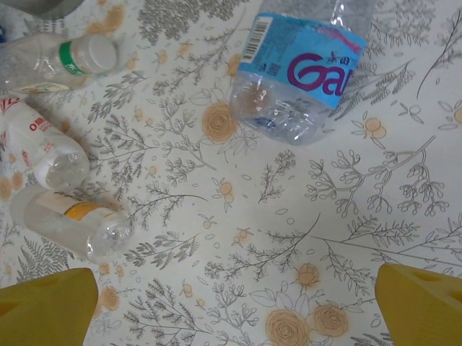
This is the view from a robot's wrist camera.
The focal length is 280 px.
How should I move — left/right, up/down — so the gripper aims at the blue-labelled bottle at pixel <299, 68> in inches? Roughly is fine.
2 inches right, 2 inches up

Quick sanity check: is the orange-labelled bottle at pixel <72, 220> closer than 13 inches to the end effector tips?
Yes

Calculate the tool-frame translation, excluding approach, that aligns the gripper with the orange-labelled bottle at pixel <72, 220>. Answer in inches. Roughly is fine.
7 inches left, 4 inches down

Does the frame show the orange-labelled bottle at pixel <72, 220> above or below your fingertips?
Above

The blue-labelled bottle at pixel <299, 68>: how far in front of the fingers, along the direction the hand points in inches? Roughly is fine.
5 inches

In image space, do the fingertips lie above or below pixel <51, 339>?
Above

